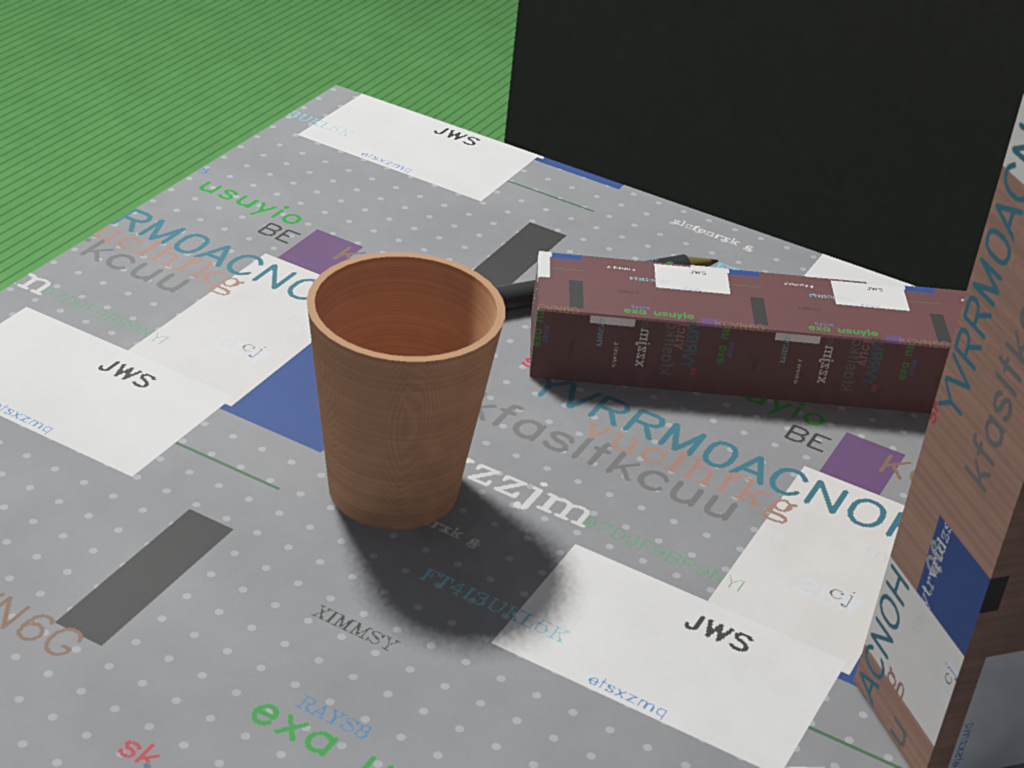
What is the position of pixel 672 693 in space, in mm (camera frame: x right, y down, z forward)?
(58, 112, 633)

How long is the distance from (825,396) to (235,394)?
262 millimetres

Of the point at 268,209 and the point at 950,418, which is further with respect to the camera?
the point at 268,209

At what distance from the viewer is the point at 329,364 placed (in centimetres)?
64.9

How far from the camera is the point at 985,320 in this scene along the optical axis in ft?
1.77

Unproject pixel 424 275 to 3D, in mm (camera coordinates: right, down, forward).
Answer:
(-35, -43, 693)

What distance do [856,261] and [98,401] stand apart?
60.0cm

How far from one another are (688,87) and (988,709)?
65.8 centimetres

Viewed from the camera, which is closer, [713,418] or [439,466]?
[439,466]

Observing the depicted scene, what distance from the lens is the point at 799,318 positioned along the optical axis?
0.78m

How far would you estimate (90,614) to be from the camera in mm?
638

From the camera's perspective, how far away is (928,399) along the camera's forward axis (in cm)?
78.7

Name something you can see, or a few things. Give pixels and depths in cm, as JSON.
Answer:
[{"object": "cup", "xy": [400, 402], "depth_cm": 64.6}]

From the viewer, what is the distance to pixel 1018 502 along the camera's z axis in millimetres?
535

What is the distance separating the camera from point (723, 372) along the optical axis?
2.563ft

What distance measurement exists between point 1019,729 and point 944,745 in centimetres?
3.0

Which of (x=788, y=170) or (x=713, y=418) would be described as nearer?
(x=713, y=418)

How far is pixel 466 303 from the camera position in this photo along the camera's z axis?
2.262 ft
